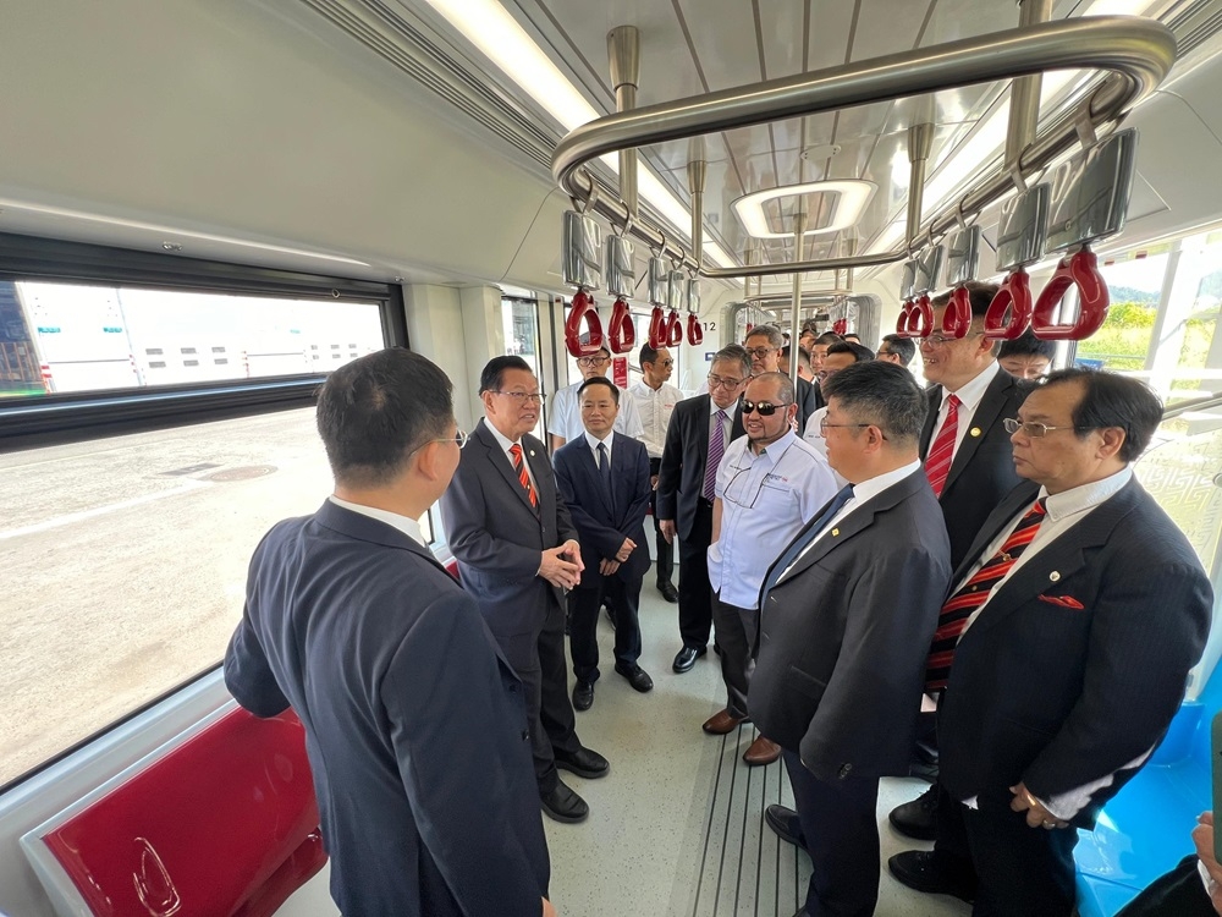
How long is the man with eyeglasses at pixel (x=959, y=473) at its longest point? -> About 158 centimeters
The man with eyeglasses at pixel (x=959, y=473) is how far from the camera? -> About 162 centimeters
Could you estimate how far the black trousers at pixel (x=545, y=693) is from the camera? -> About 187 centimeters
